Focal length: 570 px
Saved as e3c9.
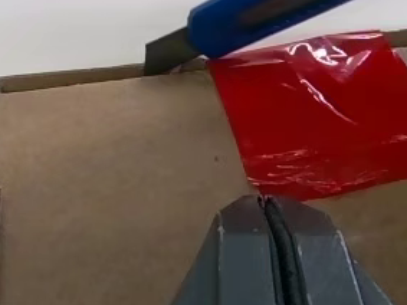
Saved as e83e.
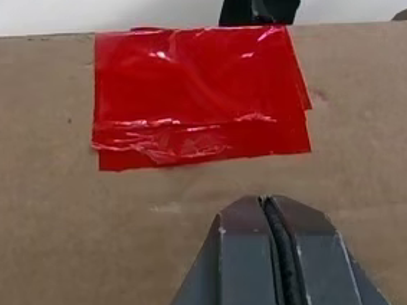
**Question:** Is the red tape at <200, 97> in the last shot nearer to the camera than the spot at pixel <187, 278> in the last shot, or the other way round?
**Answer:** the spot at pixel <187, 278> in the last shot

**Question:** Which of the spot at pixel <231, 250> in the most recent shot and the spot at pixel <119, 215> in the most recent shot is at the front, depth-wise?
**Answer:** the spot at pixel <231, 250> in the most recent shot

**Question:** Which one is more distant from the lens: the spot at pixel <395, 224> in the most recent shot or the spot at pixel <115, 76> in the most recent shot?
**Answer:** the spot at pixel <115, 76> in the most recent shot

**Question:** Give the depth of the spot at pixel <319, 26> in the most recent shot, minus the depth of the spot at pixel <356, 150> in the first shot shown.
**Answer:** 2.0 centimetres

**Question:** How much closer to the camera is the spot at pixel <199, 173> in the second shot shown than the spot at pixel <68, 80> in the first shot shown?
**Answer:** 2.5 centimetres

